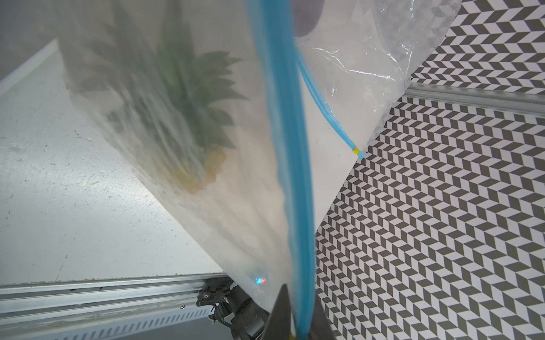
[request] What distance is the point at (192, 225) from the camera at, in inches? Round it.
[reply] About 14 inches.
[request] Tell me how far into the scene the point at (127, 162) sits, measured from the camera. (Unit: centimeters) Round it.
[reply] About 27 centimeters.
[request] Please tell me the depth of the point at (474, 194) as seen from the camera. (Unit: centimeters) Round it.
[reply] About 50 centimeters.
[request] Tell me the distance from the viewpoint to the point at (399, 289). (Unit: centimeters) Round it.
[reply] About 55 centimeters.
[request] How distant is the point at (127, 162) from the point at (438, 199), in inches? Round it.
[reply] About 29 inches.
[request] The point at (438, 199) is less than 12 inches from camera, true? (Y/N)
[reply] N.
